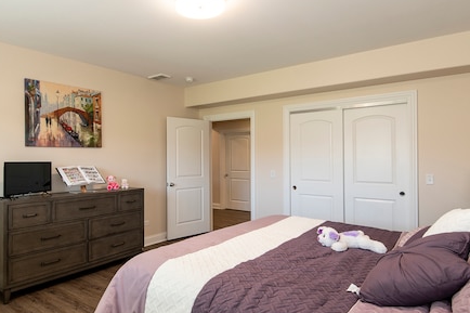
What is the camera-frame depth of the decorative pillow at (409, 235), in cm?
200.6
